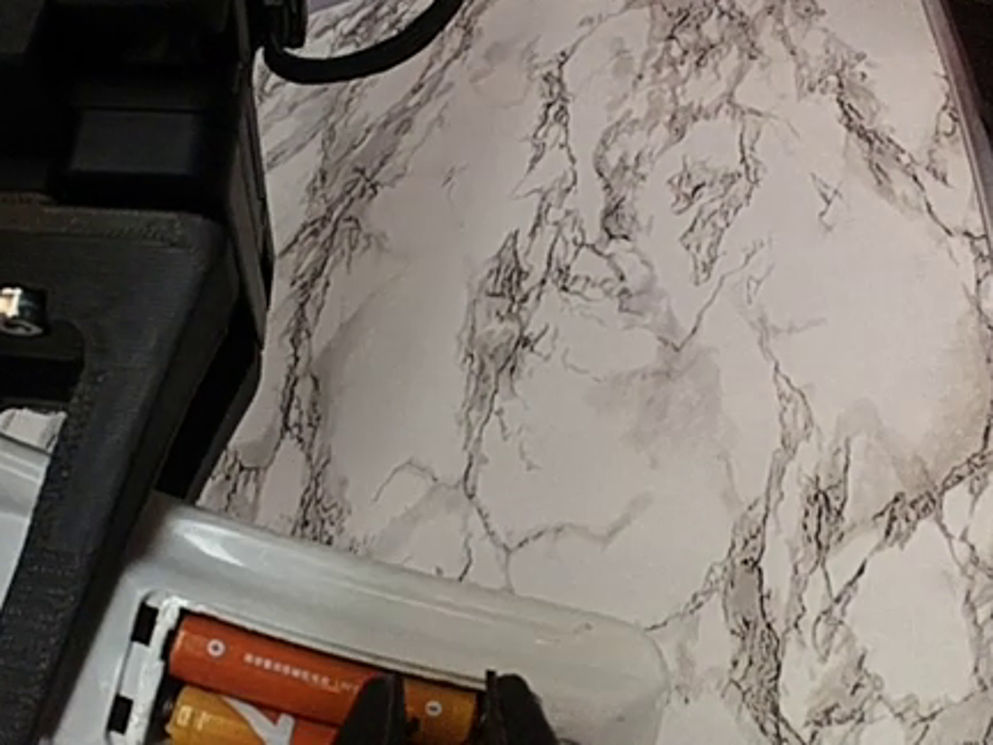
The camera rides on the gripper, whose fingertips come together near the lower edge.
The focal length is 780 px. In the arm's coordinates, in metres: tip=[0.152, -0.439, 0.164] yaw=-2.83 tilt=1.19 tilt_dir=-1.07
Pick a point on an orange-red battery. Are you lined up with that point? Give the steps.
Orange-red battery: at (226, 732)
Going straight down, the gripper lands at: (451, 711)
Gap right in the image: about -0.027 m
Gap up in the image: about -0.004 m
Image right, in the arm's axes = (cos(yaw), sin(yaw)) = (cos(-2.83), sin(-2.83)) = (-0.952, -0.307)
Image up, in the arm's axes = (-sin(yaw), cos(yaw)) = (0.307, -0.952)
Move = gap right * image right + gap up * image up = -0.027 * (-0.952, -0.307) + (-0.004) * (0.307, -0.952) = (0.024, 0.012) m
Target = tip + move = (0.152, -0.439) + (0.024, 0.012) = (0.176, -0.427) m
Length of the move = sqrt(0.024^2 + 0.012^2) = 0.027 m
Lined up (within 0.02 m)? 0.027 >= 0.02, so no
